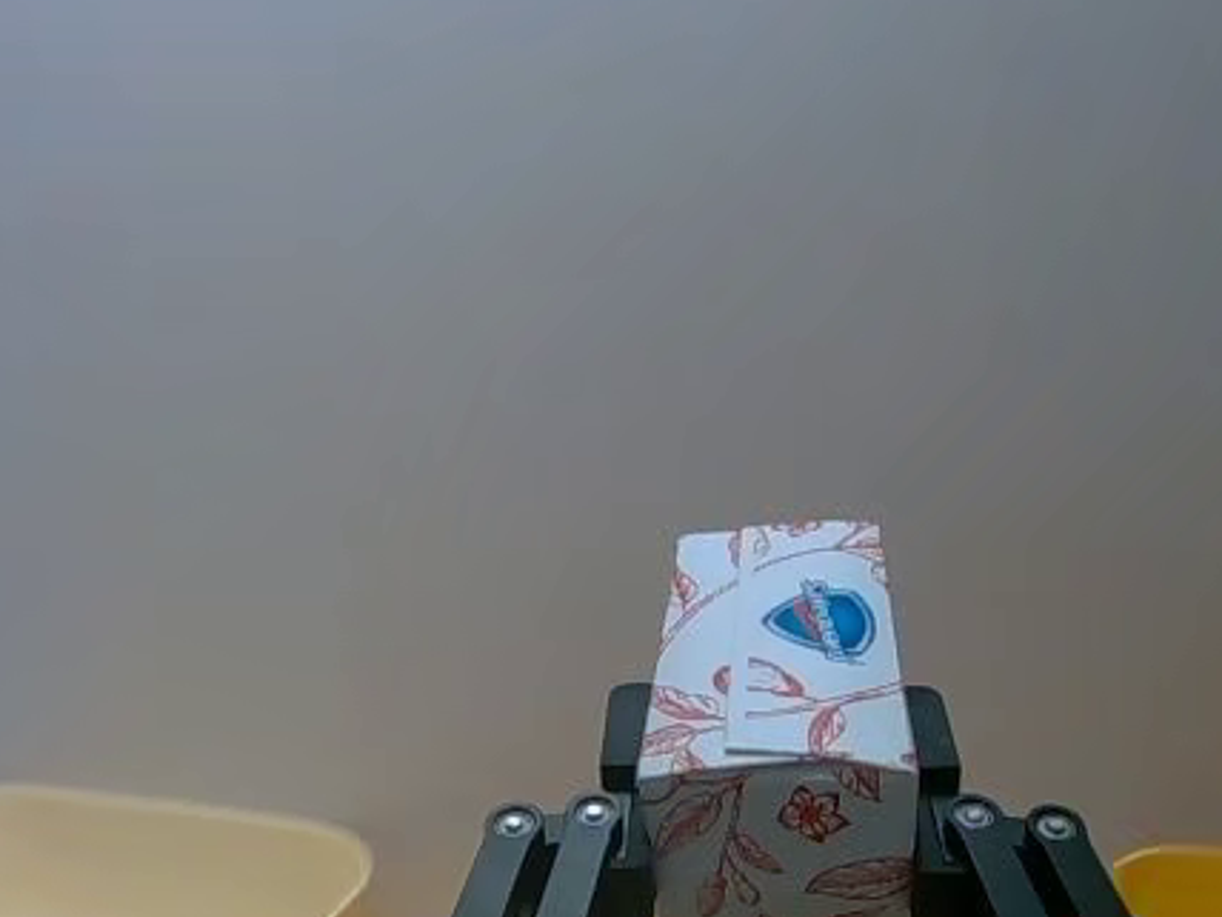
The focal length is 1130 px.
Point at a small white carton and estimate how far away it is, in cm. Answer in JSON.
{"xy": [775, 758], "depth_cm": 14.5}
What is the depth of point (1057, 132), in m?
0.373
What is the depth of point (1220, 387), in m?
0.375
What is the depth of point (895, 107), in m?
0.383
